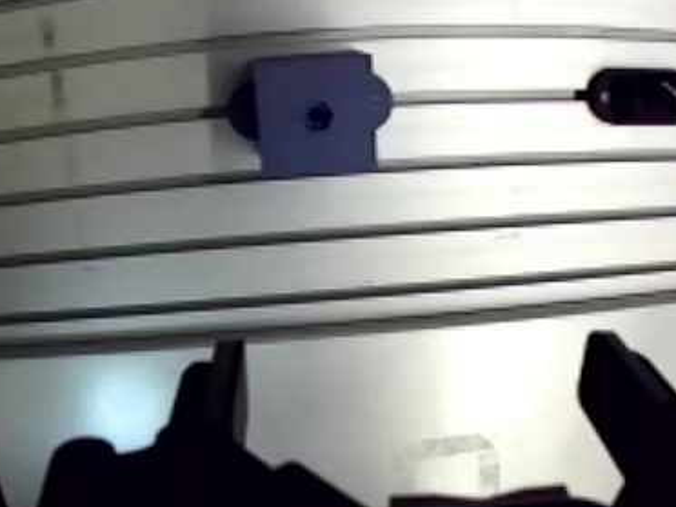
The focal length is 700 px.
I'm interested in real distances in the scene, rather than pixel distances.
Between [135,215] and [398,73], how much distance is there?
0.224 metres

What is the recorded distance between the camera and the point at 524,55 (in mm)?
503

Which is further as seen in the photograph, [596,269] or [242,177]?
[596,269]

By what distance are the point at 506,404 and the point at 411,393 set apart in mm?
88

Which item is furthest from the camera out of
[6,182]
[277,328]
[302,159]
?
[277,328]

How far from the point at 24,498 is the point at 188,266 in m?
0.280

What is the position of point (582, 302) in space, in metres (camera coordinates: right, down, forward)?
(0.211, 0.041, 0.574)

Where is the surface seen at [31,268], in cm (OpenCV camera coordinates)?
(-24.3, 1.1, 51.7)

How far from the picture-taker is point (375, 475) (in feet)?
1.973

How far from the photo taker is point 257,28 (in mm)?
479

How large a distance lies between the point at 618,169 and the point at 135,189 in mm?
386

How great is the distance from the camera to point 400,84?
50.2 cm

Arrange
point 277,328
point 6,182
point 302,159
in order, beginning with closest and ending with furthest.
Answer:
point 302,159, point 6,182, point 277,328

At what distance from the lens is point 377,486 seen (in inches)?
23.84

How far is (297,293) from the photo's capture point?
54.8cm

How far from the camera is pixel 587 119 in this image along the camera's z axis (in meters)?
0.523

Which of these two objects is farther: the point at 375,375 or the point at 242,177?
the point at 375,375

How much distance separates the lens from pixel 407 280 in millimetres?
551

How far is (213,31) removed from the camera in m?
0.476

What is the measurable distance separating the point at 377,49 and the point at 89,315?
1.001 feet

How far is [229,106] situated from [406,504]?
38.4 cm

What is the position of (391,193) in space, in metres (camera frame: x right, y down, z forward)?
(0.041, -0.045, 0.529)

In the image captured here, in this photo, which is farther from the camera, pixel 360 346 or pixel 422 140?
pixel 360 346
